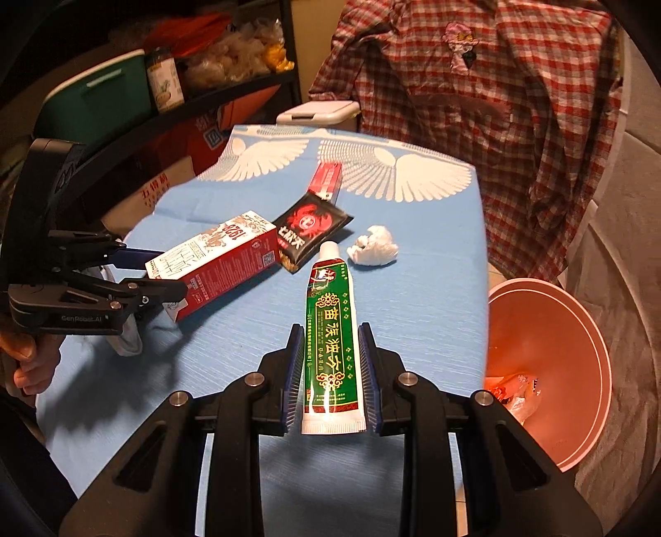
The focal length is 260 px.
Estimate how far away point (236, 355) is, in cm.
17.8
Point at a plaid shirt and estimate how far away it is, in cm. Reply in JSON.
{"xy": [475, 103], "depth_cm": 43.2}
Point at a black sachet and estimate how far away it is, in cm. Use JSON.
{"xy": [312, 229], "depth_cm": 26.2}
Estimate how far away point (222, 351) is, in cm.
18.2
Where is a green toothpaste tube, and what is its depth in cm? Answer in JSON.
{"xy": [331, 331], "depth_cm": 12.3}
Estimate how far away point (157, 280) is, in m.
0.15
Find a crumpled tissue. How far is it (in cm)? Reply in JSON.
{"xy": [374, 250], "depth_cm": 21.9}
